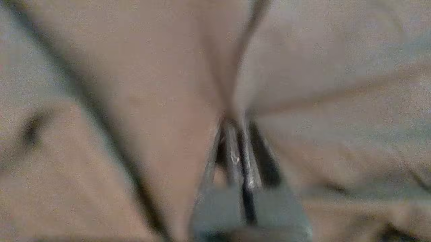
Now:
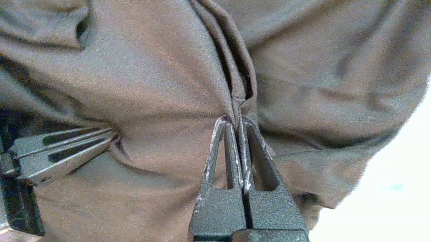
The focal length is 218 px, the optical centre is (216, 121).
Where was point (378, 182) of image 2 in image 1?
out of view
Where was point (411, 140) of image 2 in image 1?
out of view
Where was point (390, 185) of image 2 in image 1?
out of view
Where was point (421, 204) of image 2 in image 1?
out of view
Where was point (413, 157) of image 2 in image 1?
out of view
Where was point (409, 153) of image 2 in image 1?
out of view
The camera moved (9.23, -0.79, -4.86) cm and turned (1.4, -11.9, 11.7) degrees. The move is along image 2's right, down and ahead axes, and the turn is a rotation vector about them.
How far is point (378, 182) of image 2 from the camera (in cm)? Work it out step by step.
In image 1: out of view, so can't triangulate
Depth ≈ 15.8 cm
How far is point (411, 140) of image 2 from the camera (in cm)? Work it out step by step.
In image 1: out of view, so can't triangulate
Depth ≈ 14.8 cm
